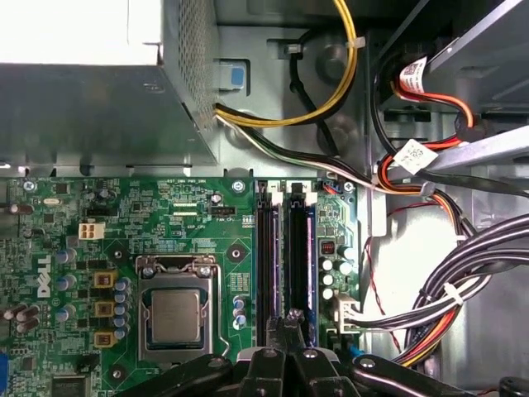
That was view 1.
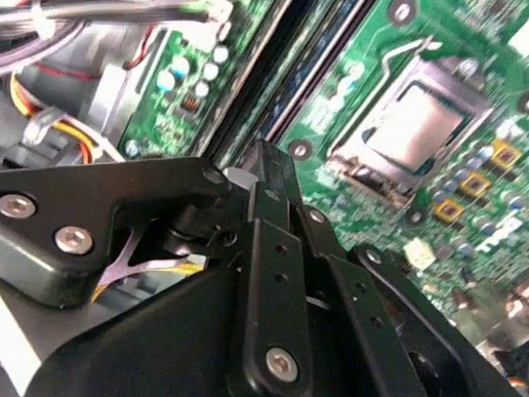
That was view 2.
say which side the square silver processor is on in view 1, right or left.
left
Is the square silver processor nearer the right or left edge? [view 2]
right
